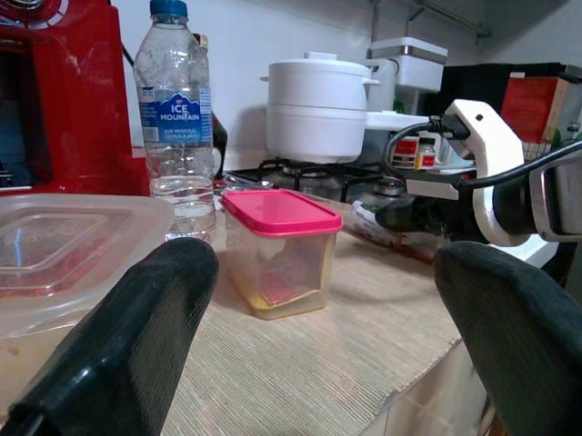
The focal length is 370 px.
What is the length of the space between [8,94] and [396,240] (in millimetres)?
452

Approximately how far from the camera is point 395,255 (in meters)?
0.348

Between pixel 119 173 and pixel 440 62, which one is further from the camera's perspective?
pixel 440 62

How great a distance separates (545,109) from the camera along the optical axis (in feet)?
2.911

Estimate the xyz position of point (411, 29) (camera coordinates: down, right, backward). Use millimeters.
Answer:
(-531, 328, -1020)

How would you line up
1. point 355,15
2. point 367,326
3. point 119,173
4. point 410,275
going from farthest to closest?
1. point 355,15
2. point 119,173
3. point 410,275
4. point 367,326

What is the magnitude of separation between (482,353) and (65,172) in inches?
16.89

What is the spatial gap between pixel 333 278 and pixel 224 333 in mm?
109

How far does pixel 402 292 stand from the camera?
0.926 ft

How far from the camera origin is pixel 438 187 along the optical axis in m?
0.269

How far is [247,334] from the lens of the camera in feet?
0.728

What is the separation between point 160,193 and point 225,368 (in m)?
0.189

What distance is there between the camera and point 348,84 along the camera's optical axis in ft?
2.044

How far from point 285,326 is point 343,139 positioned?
0.475 m

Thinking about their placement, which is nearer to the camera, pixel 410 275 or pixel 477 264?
pixel 477 264

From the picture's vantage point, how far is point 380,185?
0.581 m

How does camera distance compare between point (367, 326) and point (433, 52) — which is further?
point (433, 52)

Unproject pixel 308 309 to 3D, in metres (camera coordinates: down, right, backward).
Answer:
(0.061, 0.010, -0.251)

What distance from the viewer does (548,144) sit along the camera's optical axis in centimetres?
92.7

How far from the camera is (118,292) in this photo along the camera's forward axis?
2.60 inches

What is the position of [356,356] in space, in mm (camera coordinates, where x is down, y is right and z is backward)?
(78, 36, -210)

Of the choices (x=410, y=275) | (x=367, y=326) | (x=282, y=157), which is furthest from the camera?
(x=282, y=157)

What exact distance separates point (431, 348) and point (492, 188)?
0.122 m
